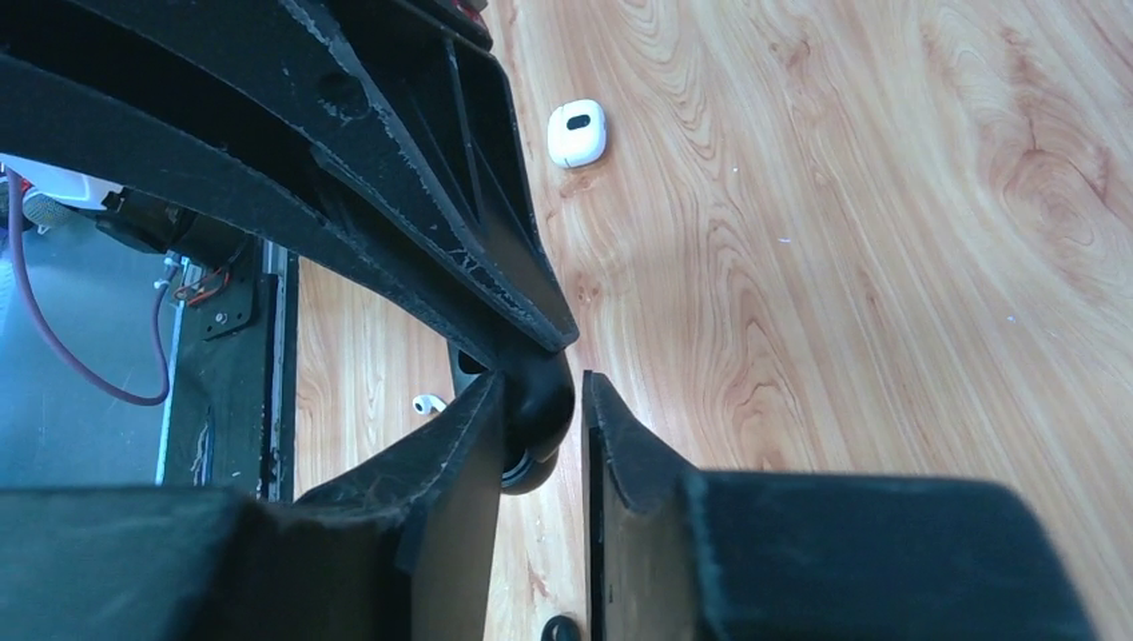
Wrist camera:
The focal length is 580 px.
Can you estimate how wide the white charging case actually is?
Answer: Best guess: 4.5 cm.
